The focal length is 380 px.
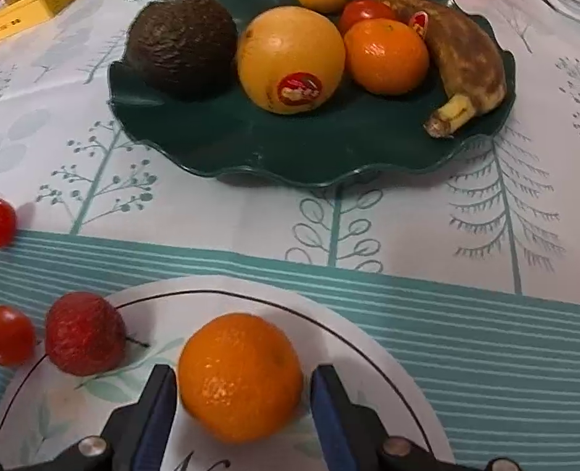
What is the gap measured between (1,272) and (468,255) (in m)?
0.233

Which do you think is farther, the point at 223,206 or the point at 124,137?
the point at 124,137

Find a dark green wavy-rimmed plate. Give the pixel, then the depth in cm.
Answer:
[179,129], 18.1 cm

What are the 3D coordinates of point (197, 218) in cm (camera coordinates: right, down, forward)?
(-4.1, -0.8, 16.5)

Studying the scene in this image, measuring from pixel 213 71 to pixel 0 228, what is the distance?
5.61 inches

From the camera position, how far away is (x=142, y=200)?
17.5 cm

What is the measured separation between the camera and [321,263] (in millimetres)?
149

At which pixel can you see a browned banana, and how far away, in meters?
(467,52), 0.150 meters

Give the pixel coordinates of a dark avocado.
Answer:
(181, 44)

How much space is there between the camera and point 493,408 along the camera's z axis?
0.371ft

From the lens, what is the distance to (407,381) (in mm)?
122

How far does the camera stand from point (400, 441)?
7.5 centimetres

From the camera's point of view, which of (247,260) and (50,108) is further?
(50,108)

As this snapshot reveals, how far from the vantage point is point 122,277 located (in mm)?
154

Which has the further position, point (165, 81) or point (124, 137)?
point (124, 137)

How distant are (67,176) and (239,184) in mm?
108

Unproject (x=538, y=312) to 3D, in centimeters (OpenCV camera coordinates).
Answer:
(10.4, 2.8, 13.0)

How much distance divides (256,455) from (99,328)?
0.071 metres

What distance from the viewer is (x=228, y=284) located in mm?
147

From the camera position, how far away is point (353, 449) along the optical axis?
7.3cm

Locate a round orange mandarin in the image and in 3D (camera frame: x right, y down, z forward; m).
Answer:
(239, 376), at (-0.013, 0.039, 0.097)

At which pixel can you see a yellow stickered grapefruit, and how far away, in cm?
(291, 59), 15.4 cm
